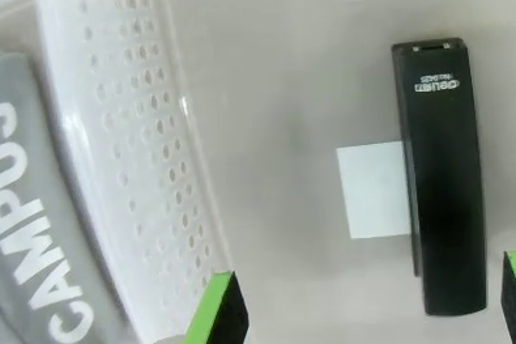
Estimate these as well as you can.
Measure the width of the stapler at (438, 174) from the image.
approx. 3.0 cm

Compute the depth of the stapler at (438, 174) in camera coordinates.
approx. 18.0 cm

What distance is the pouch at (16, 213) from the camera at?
approx. 22.1 cm

